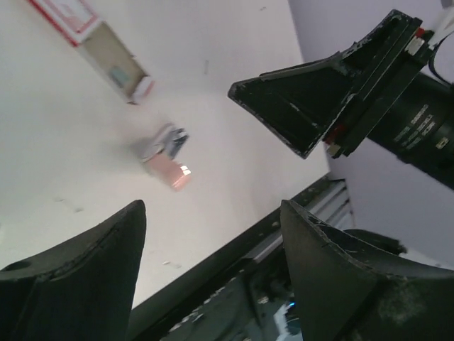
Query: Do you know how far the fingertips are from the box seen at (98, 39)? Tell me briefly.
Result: Distance is 8.3in.
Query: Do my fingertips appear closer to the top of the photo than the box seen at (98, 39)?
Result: No.
